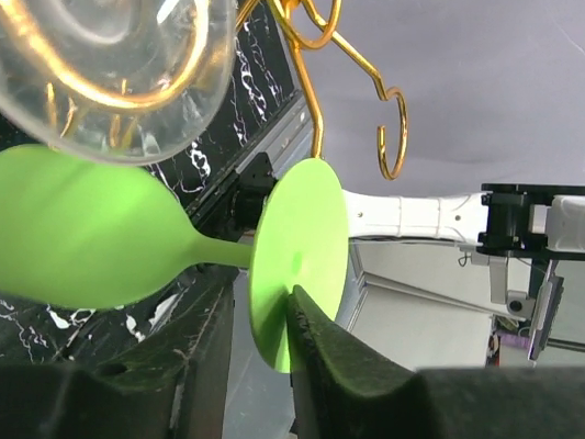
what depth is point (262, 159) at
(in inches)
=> It's 26.0 inches away.
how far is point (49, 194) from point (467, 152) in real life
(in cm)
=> Around 68.9 centimeters, point to point.
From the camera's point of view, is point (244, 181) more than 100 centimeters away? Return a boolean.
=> False
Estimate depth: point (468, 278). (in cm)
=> 275.1 centimeters, roughly.
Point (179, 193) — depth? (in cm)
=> Somewhere near 51.8 centimeters.
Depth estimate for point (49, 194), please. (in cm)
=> Approximately 17.4 centimeters.
